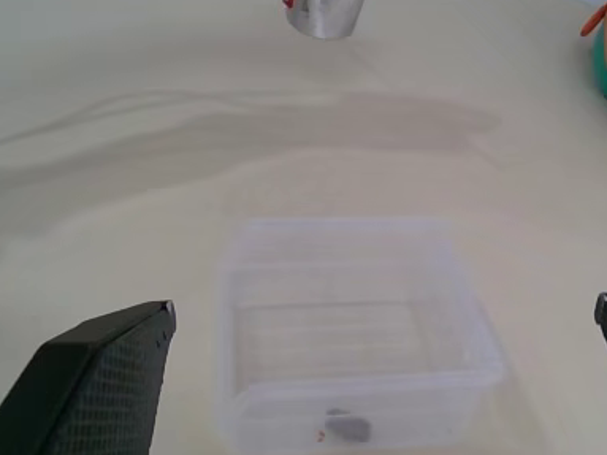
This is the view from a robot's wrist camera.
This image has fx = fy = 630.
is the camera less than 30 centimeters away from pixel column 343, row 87 No
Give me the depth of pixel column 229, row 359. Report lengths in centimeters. 27 centimeters
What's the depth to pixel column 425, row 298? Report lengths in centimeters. 32 centimeters
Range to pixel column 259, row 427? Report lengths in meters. 0.23 meters
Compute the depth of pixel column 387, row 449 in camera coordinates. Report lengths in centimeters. 25 centimeters
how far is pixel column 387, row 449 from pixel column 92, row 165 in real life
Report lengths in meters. 0.26 meters
